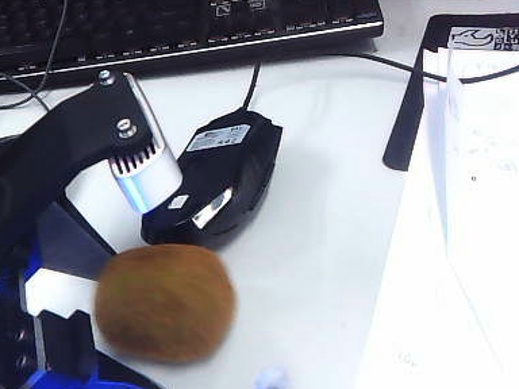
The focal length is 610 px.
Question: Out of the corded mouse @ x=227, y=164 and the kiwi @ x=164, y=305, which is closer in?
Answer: Pretty sure it's the kiwi.

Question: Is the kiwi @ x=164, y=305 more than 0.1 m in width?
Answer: No.

